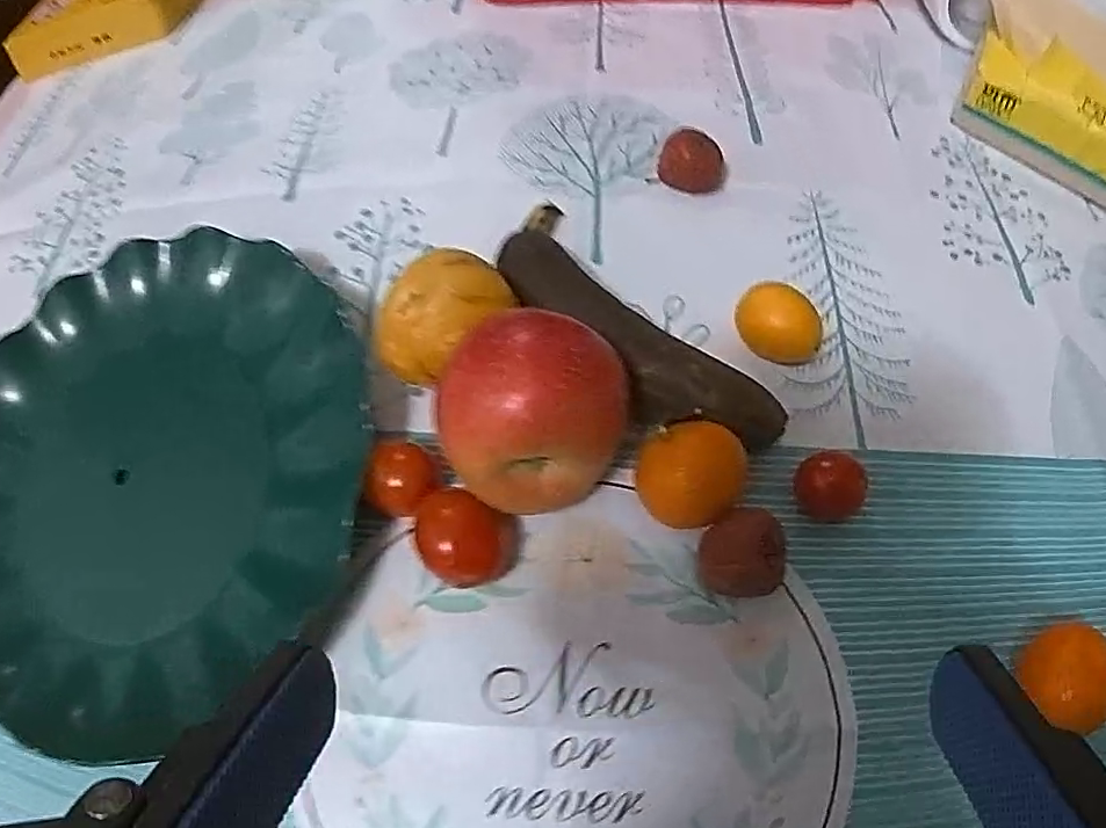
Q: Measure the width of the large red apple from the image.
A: 6.3 cm
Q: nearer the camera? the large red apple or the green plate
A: The large red apple
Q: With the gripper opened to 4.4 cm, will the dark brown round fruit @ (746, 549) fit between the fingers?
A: Yes
